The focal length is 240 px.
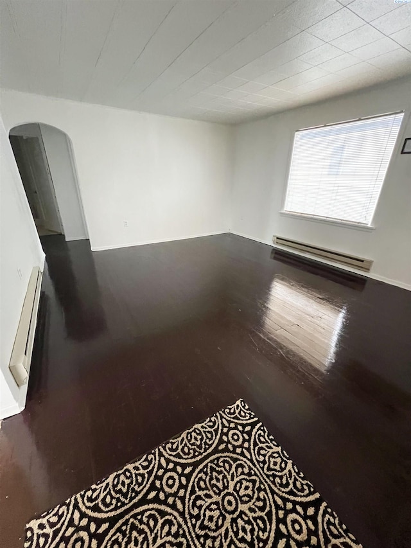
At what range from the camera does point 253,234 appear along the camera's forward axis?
5.82 meters

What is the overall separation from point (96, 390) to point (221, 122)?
5.66 metres

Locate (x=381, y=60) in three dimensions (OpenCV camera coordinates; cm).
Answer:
(181, -221, 244)

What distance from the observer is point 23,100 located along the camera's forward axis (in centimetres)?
351

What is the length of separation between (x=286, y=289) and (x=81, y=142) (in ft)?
13.7

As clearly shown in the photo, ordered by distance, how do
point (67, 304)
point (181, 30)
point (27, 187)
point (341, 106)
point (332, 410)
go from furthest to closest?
1. point (27, 187)
2. point (341, 106)
3. point (67, 304)
4. point (181, 30)
5. point (332, 410)

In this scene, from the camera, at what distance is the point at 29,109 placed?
3.58m

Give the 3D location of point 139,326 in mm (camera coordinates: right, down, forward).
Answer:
(-682, 539, 2453)

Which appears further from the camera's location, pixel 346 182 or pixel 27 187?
pixel 27 187

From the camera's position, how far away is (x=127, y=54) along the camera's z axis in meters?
2.35

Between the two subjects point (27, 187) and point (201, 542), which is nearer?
point (201, 542)

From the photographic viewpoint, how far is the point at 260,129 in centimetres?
506

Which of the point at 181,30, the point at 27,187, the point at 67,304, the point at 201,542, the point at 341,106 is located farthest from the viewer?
the point at 27,187

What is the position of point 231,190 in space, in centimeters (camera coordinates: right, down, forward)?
(68, -219, 621)

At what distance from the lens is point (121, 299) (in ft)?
9.77

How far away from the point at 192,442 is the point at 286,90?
13.9 feet

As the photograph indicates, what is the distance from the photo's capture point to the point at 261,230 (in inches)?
220

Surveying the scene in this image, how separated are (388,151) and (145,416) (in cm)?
429

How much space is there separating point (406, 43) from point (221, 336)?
318 cm

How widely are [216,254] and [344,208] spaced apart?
2349 mm

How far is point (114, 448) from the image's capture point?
4.43 ft

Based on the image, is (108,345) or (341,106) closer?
(108,345)

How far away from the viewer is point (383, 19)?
71.7 inches
